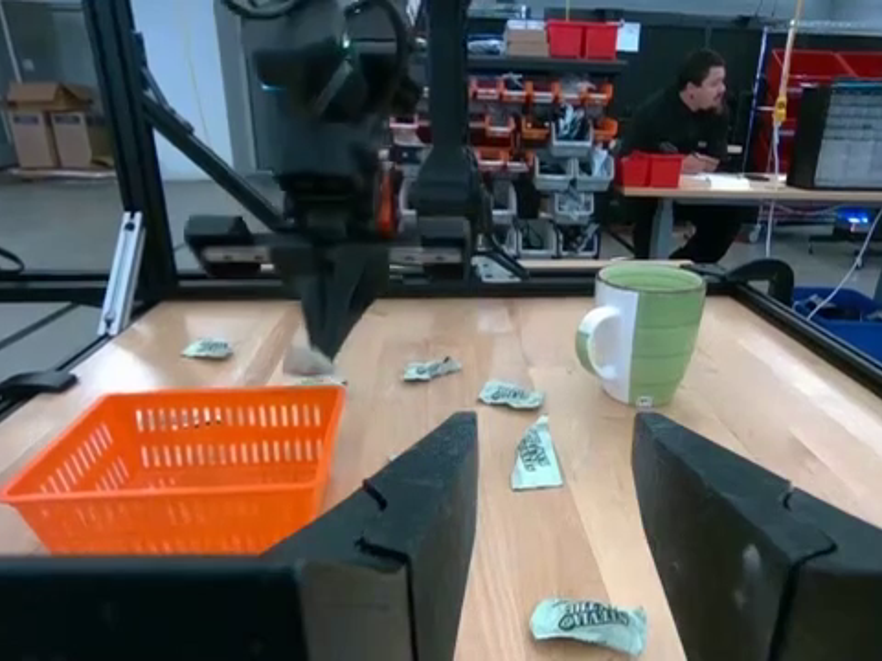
### Which side edge, right or left, could the cup reach with the shorter sideways trip?
right

### If you stood behind the camera looking the way it points, which hand would be on the side of the orange slotted plastic bin at (184, 470): left or right?
left

### Splitting the photo down the middle, which half would be safe to throw away if the part of the orange slotted plastic bin at (184, 470) is needed, left or right?
right

### From the viewpoint of someone looking out from the camera, is the cup on their left or right?
right

